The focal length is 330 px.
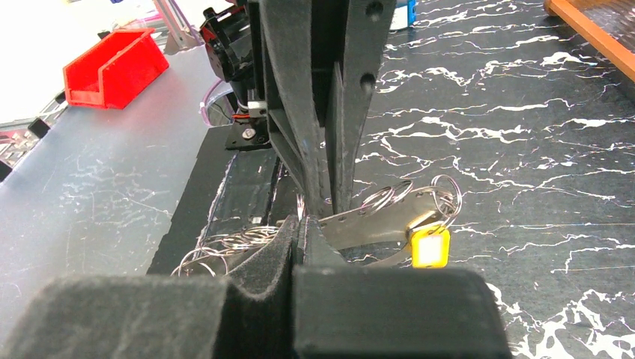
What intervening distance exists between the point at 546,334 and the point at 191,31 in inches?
31.41

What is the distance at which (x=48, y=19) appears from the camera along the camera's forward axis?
0.774 meters

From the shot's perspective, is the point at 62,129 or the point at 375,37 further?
the point at 62,129

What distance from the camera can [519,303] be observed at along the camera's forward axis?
9.81 inches

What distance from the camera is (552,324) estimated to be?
0.774 feet

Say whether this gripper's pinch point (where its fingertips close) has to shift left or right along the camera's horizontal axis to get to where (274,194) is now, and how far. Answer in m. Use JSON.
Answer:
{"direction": "left", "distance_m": 0.043}

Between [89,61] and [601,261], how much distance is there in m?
0.831

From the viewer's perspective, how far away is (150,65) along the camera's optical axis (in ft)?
2.103

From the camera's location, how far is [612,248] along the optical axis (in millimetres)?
259

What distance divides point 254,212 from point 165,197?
5.39 inches

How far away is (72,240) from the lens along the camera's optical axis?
0.412 m

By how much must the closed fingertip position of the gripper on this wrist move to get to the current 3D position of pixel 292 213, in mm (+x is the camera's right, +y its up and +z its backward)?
(-20, -16, -208)

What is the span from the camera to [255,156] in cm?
43.4

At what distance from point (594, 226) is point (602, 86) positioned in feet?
0.660

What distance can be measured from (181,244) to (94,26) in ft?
2.681

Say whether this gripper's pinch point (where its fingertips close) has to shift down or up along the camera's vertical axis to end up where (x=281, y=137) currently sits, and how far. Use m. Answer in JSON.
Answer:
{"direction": "up", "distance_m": 0.047}

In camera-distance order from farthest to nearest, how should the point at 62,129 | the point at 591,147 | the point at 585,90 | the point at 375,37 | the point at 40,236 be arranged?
the point at 62,129 > the point at 40,236 > the point at 585,90 > the point at 591,147 > the point at 375,37

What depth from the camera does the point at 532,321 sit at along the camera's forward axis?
0.239 metres

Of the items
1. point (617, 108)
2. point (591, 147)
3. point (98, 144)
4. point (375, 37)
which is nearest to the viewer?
point (375, 37)

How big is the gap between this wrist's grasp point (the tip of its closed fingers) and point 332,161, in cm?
4.3

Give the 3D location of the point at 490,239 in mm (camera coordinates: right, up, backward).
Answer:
(153, -51, -287)

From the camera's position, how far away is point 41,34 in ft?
2.482

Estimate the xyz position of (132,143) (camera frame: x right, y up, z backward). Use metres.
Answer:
(-0.303, 0.063, -0.525)

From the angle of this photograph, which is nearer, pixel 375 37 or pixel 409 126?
pixel 375 37

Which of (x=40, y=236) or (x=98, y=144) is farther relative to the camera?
(x=98, y=144)

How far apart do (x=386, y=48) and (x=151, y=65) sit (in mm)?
458

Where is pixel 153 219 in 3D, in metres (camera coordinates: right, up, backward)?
(-0.204, -0.045, -0.399)
